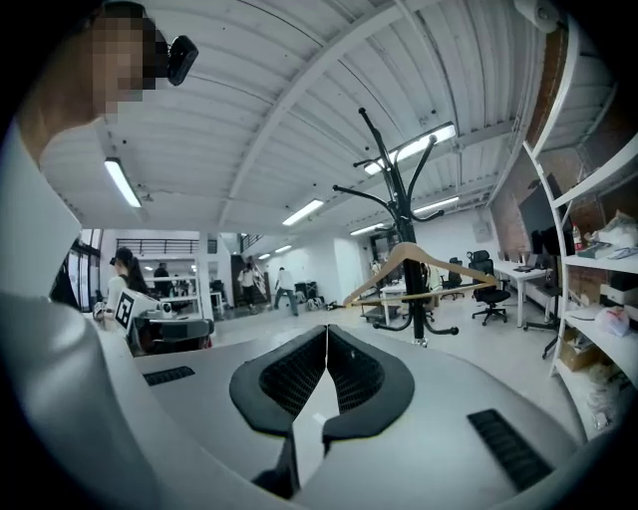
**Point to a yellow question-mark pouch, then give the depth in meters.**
not in view

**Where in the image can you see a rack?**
[398, 199]

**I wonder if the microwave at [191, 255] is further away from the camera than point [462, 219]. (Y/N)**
not found

